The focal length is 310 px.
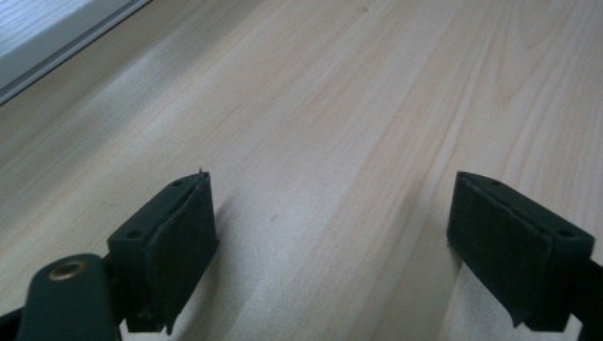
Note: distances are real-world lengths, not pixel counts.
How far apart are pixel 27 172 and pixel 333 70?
14.5 centimetres

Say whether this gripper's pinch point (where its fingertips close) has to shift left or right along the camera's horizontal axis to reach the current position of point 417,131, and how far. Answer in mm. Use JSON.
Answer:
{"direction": "right", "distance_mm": 42}

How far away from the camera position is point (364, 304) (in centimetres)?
10.4

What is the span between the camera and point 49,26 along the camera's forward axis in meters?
0.145

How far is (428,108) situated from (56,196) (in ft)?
0.541

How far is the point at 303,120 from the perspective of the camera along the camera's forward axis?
0.142m

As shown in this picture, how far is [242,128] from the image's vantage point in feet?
0.458

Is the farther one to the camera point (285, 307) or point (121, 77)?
point (121, 77)

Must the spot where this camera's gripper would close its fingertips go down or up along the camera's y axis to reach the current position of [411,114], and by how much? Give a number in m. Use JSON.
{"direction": "up", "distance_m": 0.034}

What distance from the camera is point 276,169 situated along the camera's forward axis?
13.0cm

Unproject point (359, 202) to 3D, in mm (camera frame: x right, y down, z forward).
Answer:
(23, 13, 122)

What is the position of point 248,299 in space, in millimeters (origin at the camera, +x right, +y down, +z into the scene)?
(-18, 43, 104)

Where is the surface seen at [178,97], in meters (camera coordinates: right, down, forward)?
(-0.060, -0.036, 0.149)

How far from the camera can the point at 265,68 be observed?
0.158 m

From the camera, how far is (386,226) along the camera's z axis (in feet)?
0.385

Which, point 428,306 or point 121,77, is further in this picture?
point 121,77

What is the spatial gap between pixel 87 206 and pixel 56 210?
1.2 centimetres

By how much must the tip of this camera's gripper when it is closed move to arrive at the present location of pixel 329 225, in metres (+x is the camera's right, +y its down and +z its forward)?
(0.001, 0.013, 0.004)

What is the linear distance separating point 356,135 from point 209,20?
111mm

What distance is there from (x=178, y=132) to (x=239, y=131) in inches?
1.09

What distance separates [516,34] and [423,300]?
15.7cm

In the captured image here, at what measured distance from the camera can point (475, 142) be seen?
13.5cm

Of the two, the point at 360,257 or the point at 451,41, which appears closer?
the point at 360,257

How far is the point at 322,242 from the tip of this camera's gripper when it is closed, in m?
0.019

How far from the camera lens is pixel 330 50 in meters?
0.165
